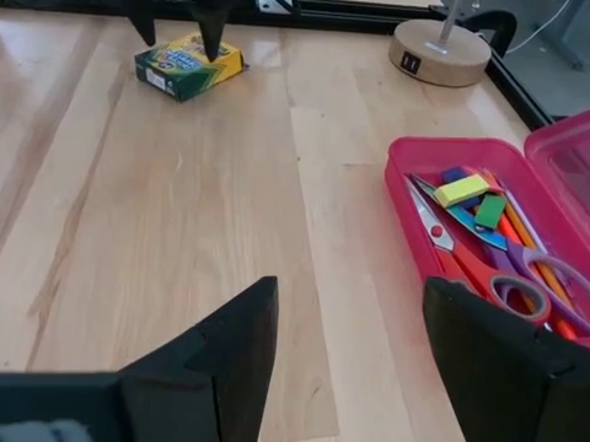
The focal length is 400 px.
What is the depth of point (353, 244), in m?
0.34
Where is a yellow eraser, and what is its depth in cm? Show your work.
Location: (472, 186)
Edges: (436, 199), (486, 181)
Apparent size = sqrt((486 - 436)**2 + (199 - 181)**2) = 53 px
Actual size ~ 5.2 cm
Distance from the camera = focal length * actual size / apparent size = 400 * 5.2 / 53 = 39.2 cm
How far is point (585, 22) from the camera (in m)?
2.98
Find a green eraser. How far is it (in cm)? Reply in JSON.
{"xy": [494, 203], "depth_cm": 36.7}
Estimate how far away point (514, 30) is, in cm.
64.4
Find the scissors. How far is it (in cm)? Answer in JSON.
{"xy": [513, 257], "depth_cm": 32.8}
